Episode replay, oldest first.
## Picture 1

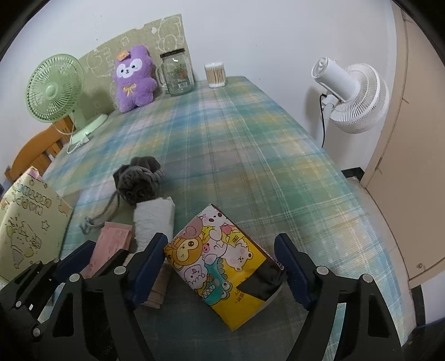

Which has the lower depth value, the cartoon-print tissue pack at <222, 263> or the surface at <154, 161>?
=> The cartoon-print tissue pack at <222, 263>
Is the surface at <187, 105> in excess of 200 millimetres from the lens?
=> Yes
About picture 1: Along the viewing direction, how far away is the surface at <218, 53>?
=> 432 millimetres
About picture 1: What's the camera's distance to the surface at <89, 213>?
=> 178 millimetres
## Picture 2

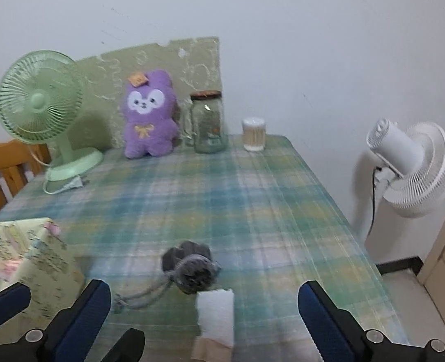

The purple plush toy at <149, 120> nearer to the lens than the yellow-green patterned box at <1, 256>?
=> No
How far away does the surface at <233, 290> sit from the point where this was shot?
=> 251 millimetres
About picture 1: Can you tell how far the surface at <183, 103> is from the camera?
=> 367 millimetres
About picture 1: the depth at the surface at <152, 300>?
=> 95 millimetres
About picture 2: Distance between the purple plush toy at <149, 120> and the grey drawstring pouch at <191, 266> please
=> 426 millimetres
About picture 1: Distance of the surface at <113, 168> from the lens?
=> 234 millimetres
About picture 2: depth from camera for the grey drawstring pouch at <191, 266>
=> 238 millimetres
